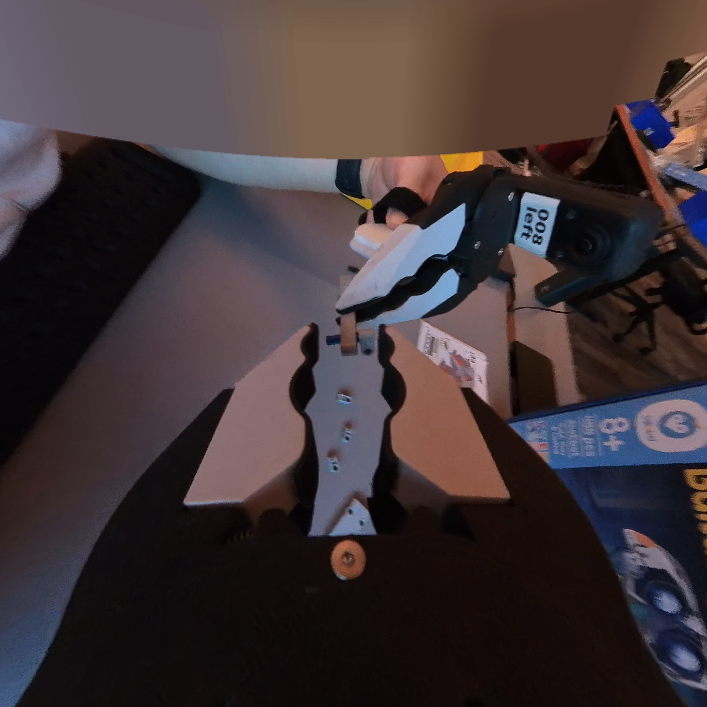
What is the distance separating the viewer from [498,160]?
1.006 meters

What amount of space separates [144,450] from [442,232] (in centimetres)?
27.2

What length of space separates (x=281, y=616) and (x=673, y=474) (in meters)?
0.309

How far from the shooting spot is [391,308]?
0.591 ft

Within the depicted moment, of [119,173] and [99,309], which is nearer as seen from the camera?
[99,309]

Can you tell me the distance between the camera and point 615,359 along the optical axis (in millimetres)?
2248

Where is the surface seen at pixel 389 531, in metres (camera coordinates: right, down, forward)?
(0.036, 0.178, 0.297)

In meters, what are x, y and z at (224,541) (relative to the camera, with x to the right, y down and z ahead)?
(-0.025, 0.036, 0.056)

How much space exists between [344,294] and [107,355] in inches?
8.61

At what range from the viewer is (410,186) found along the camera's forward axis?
0.205 m

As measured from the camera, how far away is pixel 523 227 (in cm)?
21.8

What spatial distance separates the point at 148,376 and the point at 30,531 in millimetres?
120

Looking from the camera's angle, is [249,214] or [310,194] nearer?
[249,214]

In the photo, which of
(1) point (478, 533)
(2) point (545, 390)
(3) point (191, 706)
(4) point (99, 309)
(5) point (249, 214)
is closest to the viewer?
(3) point (191, 706)

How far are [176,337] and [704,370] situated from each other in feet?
15.566

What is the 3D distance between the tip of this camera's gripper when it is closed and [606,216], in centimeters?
15.6

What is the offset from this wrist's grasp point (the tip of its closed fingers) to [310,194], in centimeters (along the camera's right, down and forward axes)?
(-5.9, -21.2, 26.5)

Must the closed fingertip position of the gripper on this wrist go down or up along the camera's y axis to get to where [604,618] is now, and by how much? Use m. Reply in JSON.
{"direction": "down", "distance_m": 0.055}

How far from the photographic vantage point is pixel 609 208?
16.4 cm

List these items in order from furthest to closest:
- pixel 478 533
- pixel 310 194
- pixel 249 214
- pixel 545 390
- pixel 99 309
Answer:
pixel 545 390 → pixel 310 194 → pixel 249 214 → pixel 99 309 → pixel 478 533

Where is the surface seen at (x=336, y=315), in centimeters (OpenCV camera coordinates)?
(-2.1, -4.7, 36.6)

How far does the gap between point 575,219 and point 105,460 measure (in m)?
0.363

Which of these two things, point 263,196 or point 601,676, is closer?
point 601,676

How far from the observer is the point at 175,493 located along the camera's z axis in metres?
0.065

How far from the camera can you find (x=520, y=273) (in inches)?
23.95

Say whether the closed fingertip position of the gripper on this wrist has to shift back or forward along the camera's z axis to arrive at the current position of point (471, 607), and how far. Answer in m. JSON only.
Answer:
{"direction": "back", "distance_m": 0.108}

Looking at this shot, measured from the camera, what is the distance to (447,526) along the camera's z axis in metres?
0.066
